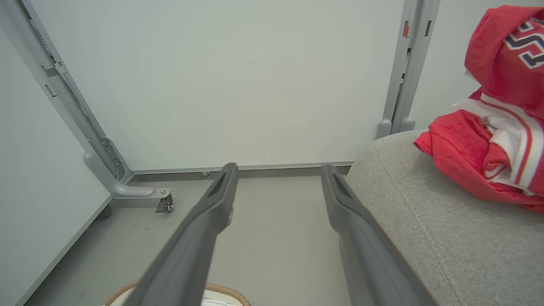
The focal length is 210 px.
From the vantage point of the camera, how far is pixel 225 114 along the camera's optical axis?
26.05 inches

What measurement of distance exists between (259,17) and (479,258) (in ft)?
1.92

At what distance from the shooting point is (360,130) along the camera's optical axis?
66.3 cm

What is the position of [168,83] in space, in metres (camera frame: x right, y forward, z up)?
(-0.309, 0.616, 0.204)

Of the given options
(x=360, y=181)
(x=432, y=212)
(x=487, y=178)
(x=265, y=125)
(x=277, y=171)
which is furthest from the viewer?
(x=277, y=171)

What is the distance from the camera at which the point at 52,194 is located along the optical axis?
53.3 cm

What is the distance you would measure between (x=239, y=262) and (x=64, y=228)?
50.2 centimetres

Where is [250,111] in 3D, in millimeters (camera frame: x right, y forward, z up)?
(-67, 651, 126)

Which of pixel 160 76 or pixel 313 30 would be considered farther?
pixel 160 76

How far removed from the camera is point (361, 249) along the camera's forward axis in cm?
6.6

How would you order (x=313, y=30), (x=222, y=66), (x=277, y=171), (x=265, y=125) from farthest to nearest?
(x=277, y=171), (x=265, y=125), (x=222, y=66), (x=313, y=30)

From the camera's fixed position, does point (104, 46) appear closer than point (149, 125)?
Yes

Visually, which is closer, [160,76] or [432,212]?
[432,212]

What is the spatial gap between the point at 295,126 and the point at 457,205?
0.48m

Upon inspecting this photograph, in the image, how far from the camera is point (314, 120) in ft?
2.14

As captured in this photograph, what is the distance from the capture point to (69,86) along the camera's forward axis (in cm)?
61.8

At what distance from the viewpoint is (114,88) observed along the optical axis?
63.3 cm

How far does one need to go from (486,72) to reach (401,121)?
1.473 feet

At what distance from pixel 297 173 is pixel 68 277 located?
79.1 cm

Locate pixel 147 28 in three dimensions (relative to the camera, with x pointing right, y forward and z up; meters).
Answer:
(-0.326, 0.532, 0.324)

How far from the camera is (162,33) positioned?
539 millimetres

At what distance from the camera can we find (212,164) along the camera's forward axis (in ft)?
2.56

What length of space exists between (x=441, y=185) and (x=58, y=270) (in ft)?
3.19
